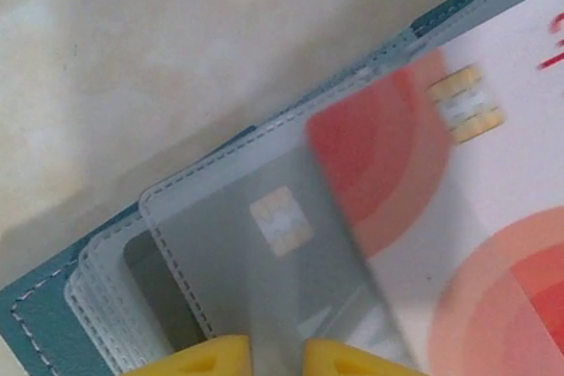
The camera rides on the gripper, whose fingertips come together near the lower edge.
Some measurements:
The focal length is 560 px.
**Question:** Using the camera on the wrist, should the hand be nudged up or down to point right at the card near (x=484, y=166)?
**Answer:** up

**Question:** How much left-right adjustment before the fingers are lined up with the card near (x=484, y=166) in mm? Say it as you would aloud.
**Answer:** right by thirty-six millimetres

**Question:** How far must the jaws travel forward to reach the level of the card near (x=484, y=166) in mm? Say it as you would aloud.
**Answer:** sixteen millimetres

